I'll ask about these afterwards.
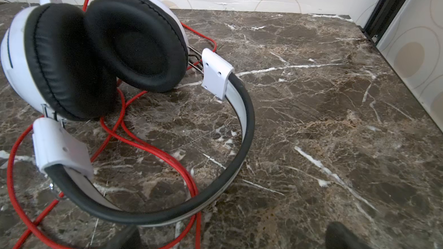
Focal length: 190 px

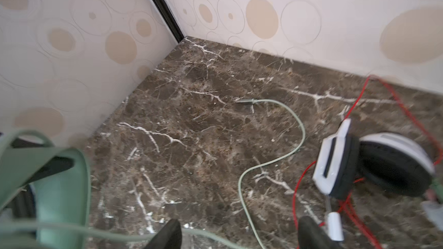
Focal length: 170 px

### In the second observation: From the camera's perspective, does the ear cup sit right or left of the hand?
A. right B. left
A

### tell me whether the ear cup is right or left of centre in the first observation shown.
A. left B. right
A

